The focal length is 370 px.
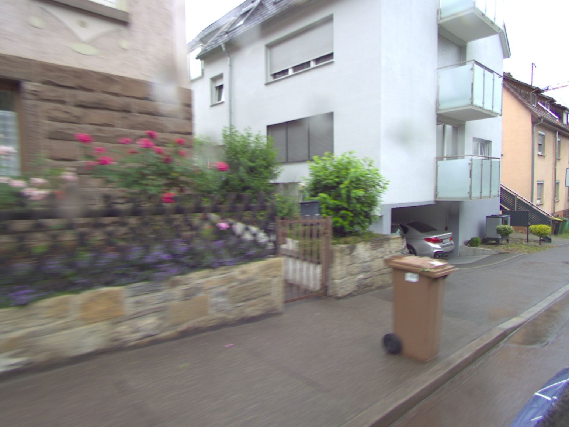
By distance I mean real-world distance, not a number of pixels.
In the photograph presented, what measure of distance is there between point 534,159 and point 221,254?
2277 centimetres

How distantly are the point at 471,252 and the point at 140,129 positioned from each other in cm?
1282

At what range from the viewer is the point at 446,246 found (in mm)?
12951

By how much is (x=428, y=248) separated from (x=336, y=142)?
16.2 feet

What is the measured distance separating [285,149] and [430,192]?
487cm

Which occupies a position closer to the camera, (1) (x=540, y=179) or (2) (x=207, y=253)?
(2) (x=207, y=253)

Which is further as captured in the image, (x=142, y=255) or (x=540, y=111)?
(x=540, y=111)

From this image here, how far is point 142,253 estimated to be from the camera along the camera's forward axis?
3.32 m

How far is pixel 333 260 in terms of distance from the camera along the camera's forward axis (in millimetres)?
5483

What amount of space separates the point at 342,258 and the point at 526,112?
68.9 feet

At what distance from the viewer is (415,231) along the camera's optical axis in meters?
13.2

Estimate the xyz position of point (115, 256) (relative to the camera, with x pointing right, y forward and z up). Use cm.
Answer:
(-152, 317, -37)

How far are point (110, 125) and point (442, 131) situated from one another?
1146 cm

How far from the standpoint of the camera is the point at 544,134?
23.5 meters

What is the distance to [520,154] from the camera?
71.3 ft

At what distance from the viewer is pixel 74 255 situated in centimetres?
291

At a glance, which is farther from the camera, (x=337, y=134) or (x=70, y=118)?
(x=337, y=134)

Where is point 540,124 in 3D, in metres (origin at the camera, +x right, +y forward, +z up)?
(14.31, 21.96, 4.84)

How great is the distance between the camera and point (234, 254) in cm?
413

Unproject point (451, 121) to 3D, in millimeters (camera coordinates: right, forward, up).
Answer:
(5909, 13580, 3127)

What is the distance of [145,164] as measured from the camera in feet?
13.4

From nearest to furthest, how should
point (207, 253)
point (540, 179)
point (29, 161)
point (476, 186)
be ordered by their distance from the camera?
point (207, 253), point (29, 161), point (476, 186), point (540, 179)

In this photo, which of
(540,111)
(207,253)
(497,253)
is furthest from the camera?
(540,111)
